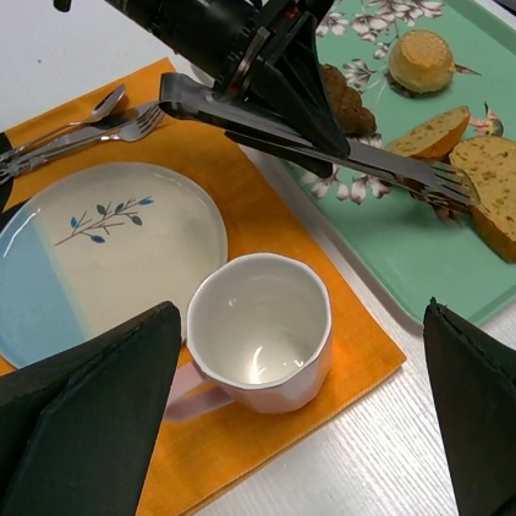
From the hand's current position, the white mug is to the left.
From the hand's current position, the round bun is to the right.
Looking down the gripper's axis, the fingertips are behind the round bun by 37.5 centimeters.
To be level with the white mug, the gripper must still advance 10.3 centimeters.
